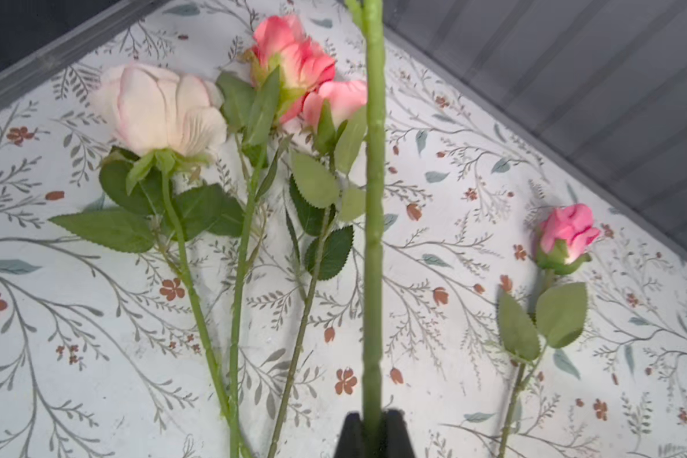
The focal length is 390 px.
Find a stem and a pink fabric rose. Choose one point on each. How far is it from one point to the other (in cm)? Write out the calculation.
Stem: pixel (518, 386), depth ≈ 30.6 cm
Pink fabric rose: pixel (568, 227), depth ≈ 35.9 cm
Difference in the image plane ≈ 13.3 cm
Depth difference = 35.9 - 30.6 = 5.3 cm
Total distance = √(difference in the image plane² + depth difference²) = √(13.3² + 5.3²) = 14.3 cm
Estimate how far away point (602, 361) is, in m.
0.365
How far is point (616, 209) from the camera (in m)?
0.473
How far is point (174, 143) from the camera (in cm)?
26.0
